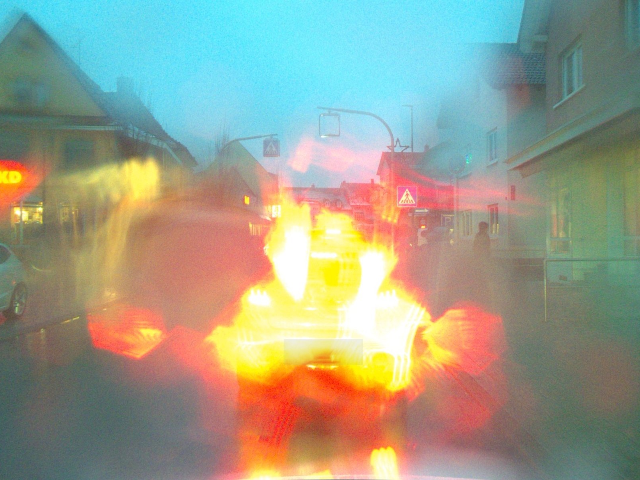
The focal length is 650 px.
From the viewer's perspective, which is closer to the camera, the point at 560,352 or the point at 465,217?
the point at 560,352

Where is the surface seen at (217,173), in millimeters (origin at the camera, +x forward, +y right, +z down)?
(30613, -4860, -3011)

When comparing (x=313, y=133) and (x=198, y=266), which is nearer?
(x=313, y=133)

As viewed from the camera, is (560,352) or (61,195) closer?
(560,352)

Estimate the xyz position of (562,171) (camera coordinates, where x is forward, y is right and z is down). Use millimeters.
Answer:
(17419, 6616, -1774)

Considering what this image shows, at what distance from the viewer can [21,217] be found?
34952 millimetres

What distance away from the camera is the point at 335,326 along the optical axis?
19.6 ft

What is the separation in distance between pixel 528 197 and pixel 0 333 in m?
17.9

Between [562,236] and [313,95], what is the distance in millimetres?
13690

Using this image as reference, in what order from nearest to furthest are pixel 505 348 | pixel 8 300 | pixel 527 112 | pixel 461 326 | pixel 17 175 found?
pixel 505 348, pixel 461 326, pixel 8 300, pixel 527 112, pixel 17 175

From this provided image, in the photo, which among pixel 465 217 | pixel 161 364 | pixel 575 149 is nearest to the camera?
pixel 161 364

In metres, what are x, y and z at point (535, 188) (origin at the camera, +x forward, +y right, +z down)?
(22.98, 7.75, -1.77)

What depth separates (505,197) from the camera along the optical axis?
76.6ft

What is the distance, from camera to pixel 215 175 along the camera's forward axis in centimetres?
3069

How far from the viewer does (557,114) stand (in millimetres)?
17938

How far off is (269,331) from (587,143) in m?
9.91

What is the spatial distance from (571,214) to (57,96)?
1179 inches

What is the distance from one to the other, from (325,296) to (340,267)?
315mm

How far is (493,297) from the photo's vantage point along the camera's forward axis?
14.5m

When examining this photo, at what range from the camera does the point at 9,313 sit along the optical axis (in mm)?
11879

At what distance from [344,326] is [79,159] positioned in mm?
33586

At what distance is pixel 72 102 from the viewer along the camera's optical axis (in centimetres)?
3625

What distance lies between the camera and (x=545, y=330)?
9423 mm
